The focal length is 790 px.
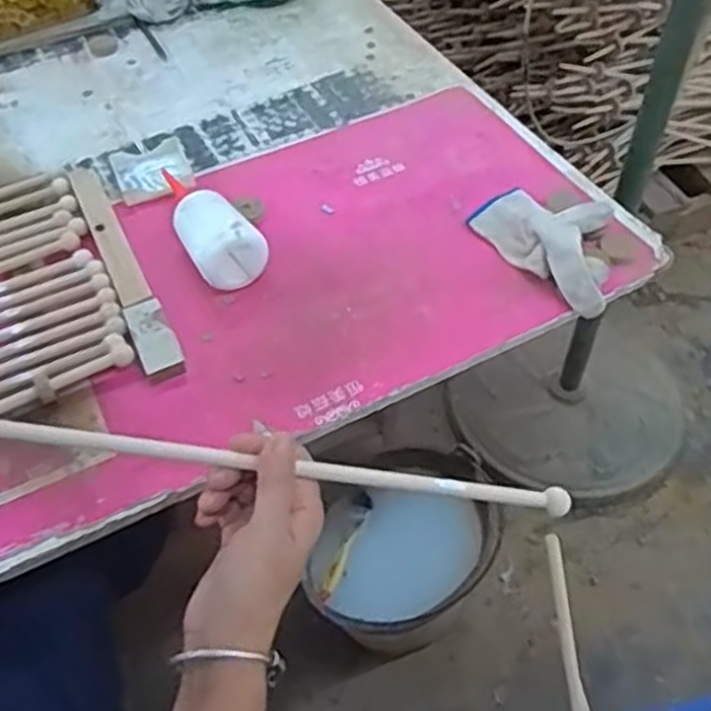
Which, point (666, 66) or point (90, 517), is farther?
point (666, 66)

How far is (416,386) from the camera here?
64.6cm

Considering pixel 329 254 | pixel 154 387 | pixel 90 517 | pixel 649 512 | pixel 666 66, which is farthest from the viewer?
pixel 649 512

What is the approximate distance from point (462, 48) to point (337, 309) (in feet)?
3.410

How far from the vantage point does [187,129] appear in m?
0.874

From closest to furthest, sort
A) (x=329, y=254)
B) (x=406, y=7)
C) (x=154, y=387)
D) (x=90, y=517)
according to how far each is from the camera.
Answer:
(x=90, y=517)
(x=154, y=387)
(x=329, y=254)
(x=406, y=7)

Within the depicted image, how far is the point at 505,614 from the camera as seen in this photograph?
116.7cm

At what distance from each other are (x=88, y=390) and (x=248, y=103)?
1.380ft

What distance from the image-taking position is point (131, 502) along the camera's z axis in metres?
0.591

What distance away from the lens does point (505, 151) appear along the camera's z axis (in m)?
0.812

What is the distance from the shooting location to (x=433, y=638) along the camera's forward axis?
114.9cm

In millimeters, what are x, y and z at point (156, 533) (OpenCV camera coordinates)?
(-164, 146, 669)

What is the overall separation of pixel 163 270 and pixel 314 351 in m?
0.187

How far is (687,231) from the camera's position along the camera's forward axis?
1.603m

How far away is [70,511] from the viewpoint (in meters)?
0.587

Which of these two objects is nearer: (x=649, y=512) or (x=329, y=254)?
(x=329, y=254)

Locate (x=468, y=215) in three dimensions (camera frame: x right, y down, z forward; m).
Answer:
(0.113, -0.139, 0.767)

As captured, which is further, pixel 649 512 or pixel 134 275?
pixel 649 512

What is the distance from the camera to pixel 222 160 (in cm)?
85.0

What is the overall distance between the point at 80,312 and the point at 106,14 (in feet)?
1.707

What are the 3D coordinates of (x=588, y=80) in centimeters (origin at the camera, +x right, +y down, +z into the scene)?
(41.6, -49.2, 136.0)

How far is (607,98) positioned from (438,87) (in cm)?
59.3

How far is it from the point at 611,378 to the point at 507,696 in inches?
22.56
